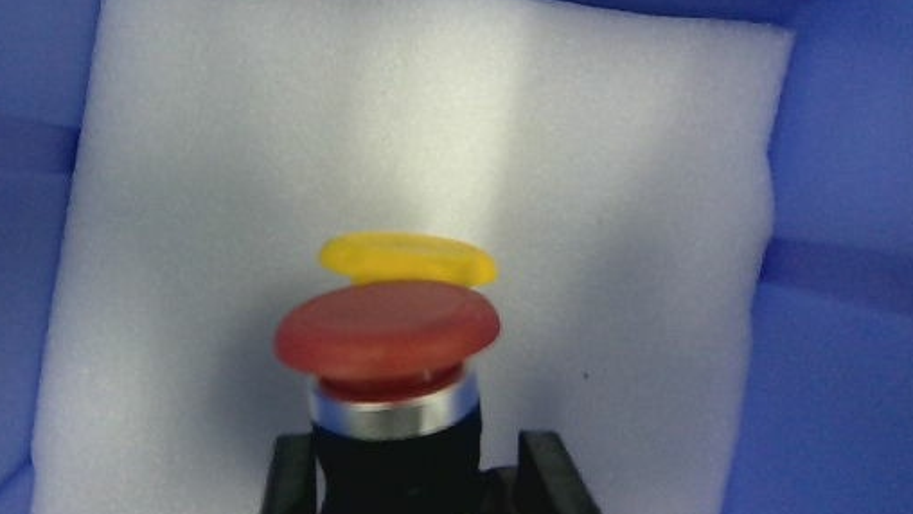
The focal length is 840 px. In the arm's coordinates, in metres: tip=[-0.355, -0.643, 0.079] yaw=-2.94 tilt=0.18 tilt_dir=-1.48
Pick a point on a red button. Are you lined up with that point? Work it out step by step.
Red button: pixel (380, 342)
Spot straight below the gripper: (415, 482)
Gap right in the picture ≈ -0.007 m
Gap up in the picture ≈ 0.028 m
Picture right, in the arm's axes = (cos(yaw), sin(yaw)) = (cos(-2.94), sin(-2.94)) = (-0.980, -0.200)
Picture up, in the arm's axes = (-sin(yaw), cos(yaw)) = (0.200, -0.980)
Move = gap right × picture right + gap up × picture up = -0.007 × (-0.980, -0.200) + 0.028 × (0.200, -0.980) = (0.012, -0.026) m
Target = tip + move = (-0.355, -0.643) + (0.012, -0.026) = (-0.343, -0.669) m
Distance to move = √(0.012² + (-0.026)²) = 0.029 m
Lined up (within 0.02 m)? 0.029 ≥ 0.02, so no
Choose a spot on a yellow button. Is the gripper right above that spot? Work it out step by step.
Yellow button: pixel (372, 257)
Spot straight below the gripper: (415, 482)
Gap right in the picture ≈ -0.007 m
Gap up in the picture ≈ 0.042 m
Picture right, in the arm's axes = (cos(yaw), sin(yaw)) = (cos(-2.94), sin(-2.94)) = (-0.980, -0.200)
Picture up, in the arm's axes = (-sin(yaw), cos(yaw)) = (0.200, -0.980)
Move = gap right × picture right + gap up × picture up = -0.007 × (-0.980, -0.200) + 0.042 × (0.200, -0.980) = (0.015, -0.040) m
Target = tip + move = (-0.355, -0.643) + (0.015, -0.040) = (-0.340, -0.683) m
Distance to move = √(0.015² + (-0.040)²) = 0.043 m
Lined up (within 0.02 m)? 0.043 ≥ 0.02, so no
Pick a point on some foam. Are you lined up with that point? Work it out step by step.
Foam: pixel (284, 101)
Spot straight below the gripper: (415, 482)
Gap right in the picture ≈ -0.028 m
Gap up in the picture ≈ 0.080 m
Picture right, in the arm's axes = (cos(yaw), sin(yaw)) = (cos(-2.94), sin(-2.94)) = (-0.980, -0.200)
Picture up, in the arm's axes = (-sin(yaw), cos(yaw)) = (0.200, -0.980)
Move = gap right × picture right + gap up × picture up = -0.028 × (-0.980, -0.200) + 0.080 × (0.200, -0.980) = (0.043, -0.073) m
Target = tip + move = (-0.355, -0.643) + (0.043, -0.073) = (-0.312, -0.716) m
Distance to move = √(0.043² + (-0.073)²) = 0.085 m
Lined up (within 0.02 m)? 0.085 ≥ 0.02, so no
